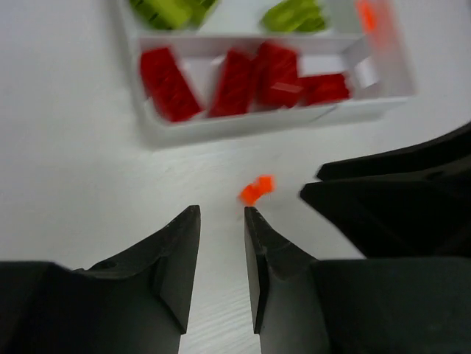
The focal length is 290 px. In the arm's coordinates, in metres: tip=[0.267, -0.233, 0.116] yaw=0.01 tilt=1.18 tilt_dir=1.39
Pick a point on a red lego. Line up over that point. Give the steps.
Red lego: pixel (167, 88)
Where the gripper would land: (180, 229)
Error right in the picture ≈ -0.022 m
Error up in the picture ≈ 0.112 m
Picture right, in the arm's axes = (cos(yaw), sin(yaw)) = (cos(0.01), sin(0.01)) = (1.000, 0.010)
Picture up, in the arm's axes = (-sin(yaw), cos(yaw)) = (-0.010, 1.000)
Move = error right × picture right + error up × picture up = -0.022 × (1.000, 0.010) + 0.112 × (-0.010, 1.000) = (-0.023, 0.112) m
New position = tip + move = (0.267, -0.233) + (-0.023, 0.112) = (0.244, -0.121) m
Distance to move = √((-0.023)² + 0.112²) = 0.114 m
Lined up already (within 0.02 m)? 0.114 ≥ 0.02, so no
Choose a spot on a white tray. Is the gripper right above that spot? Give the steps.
White tray: pixel (196, 49)
Where the gripper would land: (180, 229)
Error right in the picture ≈ 0.004 m
Error up in the picture ≈ 0.163 m
Picture right, in the arm's axes = (cos(yaw), sin(yaw)) = (cos(0.01), sin(0.01)) = (1.000, 0.010)
Picture up, in the arm's axes = (-sin(yaw), cos(yaw)) = (-0.010, 1.000)
Move = error right × picture right + error up × picture up = 0.004 × (1.000, 0.010) + 0.163 × (-0.010, 1.000) = (0.002, 0.163) m
New position = tip + move = (0.267, -0.233) + (0.002, 0.163) = (0.269, -0.070) m
Distance to move = √(0.002² + 0.163²) = 0.163 m
Lined up (within 0.02 m)? 0.163 ≥ 0.02, so no
